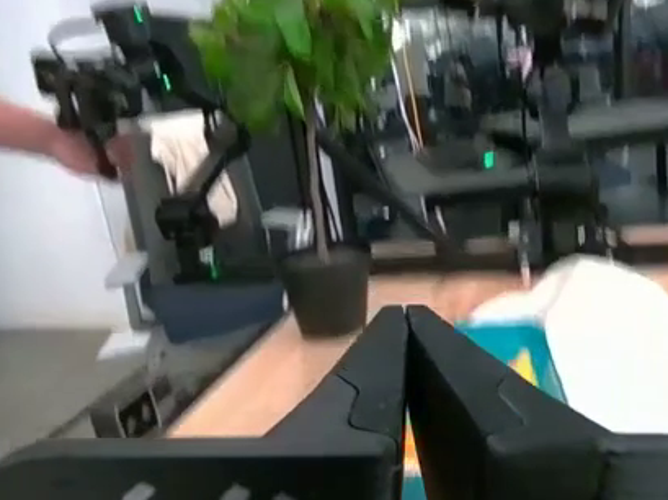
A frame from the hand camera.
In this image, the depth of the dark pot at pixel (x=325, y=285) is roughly 59.6 cm.
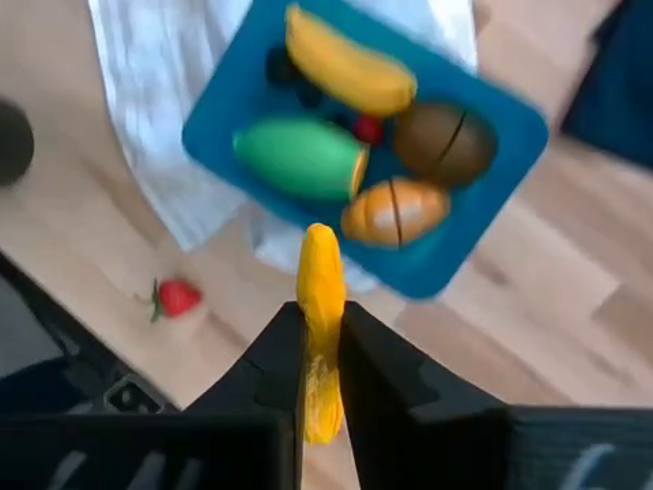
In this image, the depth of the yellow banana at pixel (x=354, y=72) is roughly 28.1 cm.
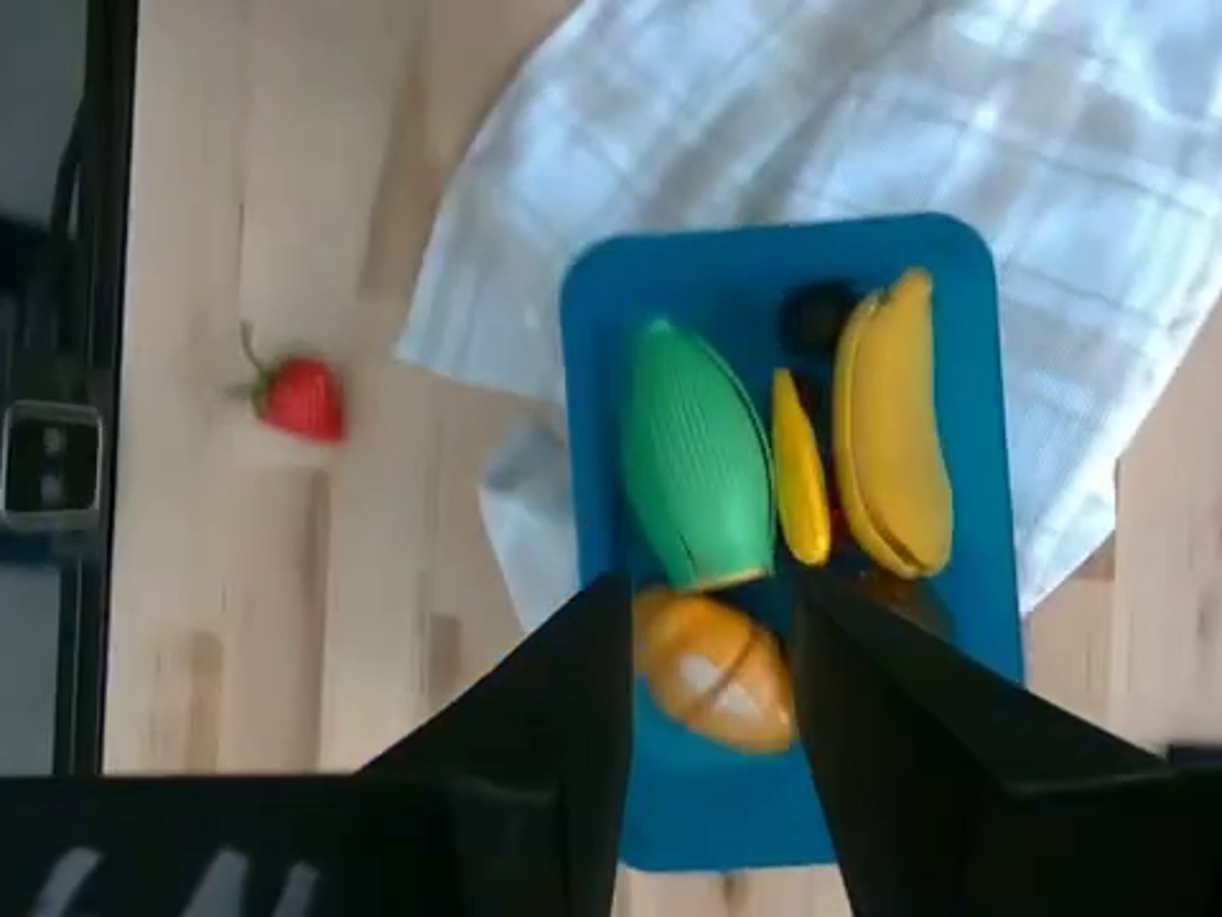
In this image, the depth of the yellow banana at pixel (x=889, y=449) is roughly 26.8 cm.
